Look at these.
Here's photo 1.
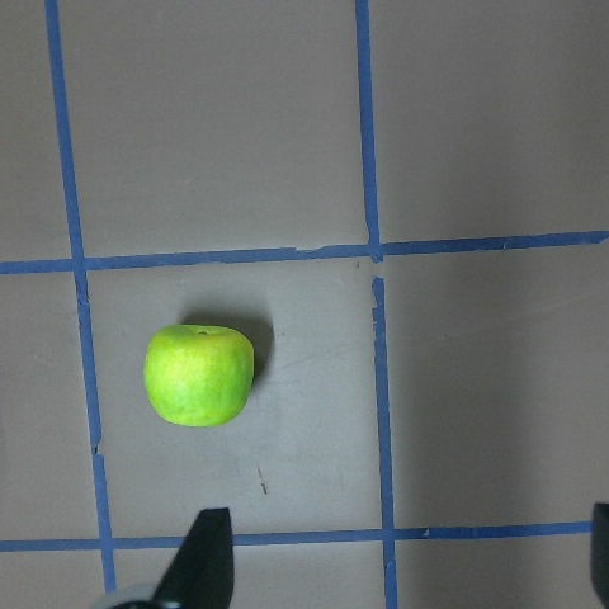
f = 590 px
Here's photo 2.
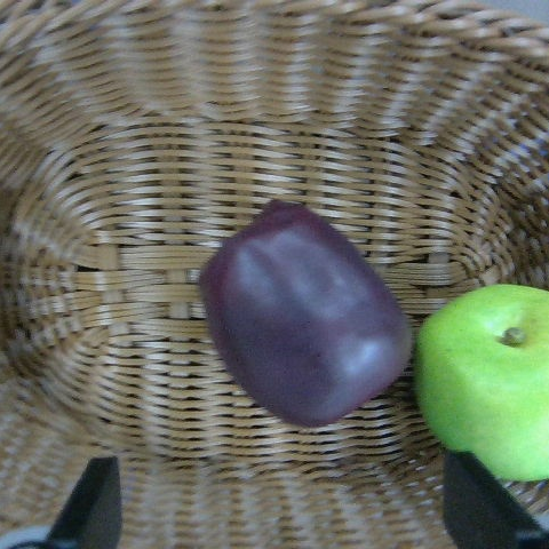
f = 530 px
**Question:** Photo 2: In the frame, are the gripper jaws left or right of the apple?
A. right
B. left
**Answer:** B. left

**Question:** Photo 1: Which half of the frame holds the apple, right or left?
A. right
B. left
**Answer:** B. left

